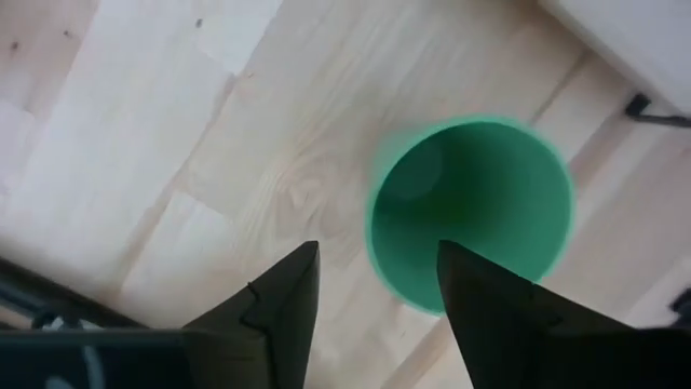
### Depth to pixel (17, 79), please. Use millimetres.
226

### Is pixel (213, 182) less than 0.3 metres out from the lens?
Yes.

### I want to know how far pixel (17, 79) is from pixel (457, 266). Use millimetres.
295

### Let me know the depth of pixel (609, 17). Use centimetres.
19.4

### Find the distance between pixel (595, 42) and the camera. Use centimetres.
20.2

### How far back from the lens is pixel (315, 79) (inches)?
9.3

